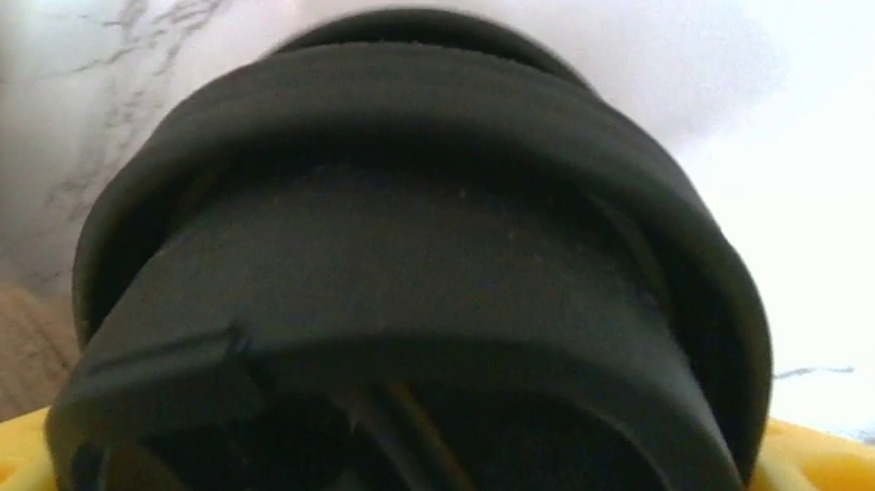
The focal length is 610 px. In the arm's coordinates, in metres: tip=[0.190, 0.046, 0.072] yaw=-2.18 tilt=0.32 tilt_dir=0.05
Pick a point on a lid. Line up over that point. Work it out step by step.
Lid: at (415, 282)
Spot straight below the gripper: (402, 425)
Offset right in the image ~ 0.008 m
Offset up in the image ~ 0.035 m
Image right, in the arm's axes = (cos(yaw), sin(yaw)) = (cos(-2.18), sin(-2.18)) = (-0.572, -0.820)
Image up, in the arm's axes = (-sin(yaw), cos(yaw)) = (0.820, -0.572)
Move = offset right * image right + offset up * image up = 0.008 * (-0.572, -0.820) + 0.035 * (0.820, -0.572) = (0.024, -0.027) m
New position = tip + move = (0.190, 0.046) + (0.024, -0.027) = (0.214, 0.019) m
Distance to move = sqrt(0.024**2 + (-0.027)**2) = 0.036 m
Lined up before moving (within 0.02 m)? 0.036 >= 0.02, so no
